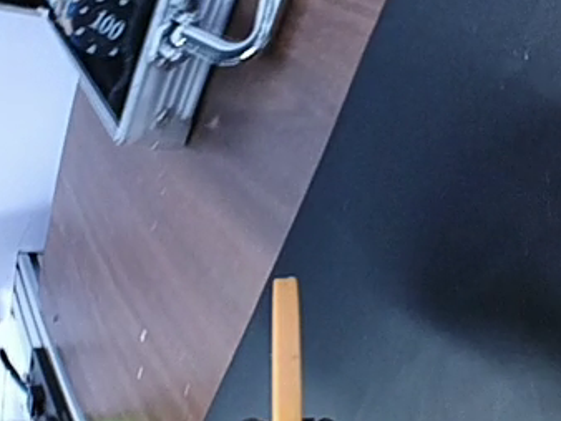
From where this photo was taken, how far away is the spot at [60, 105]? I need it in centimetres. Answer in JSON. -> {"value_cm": 46.0}
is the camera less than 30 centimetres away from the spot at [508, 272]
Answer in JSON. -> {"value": true}
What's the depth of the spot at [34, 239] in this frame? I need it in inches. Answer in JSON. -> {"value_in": 20.5}
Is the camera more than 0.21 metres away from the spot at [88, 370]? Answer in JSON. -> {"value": true}
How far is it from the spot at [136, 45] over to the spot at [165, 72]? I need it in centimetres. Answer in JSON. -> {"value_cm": 1.6}
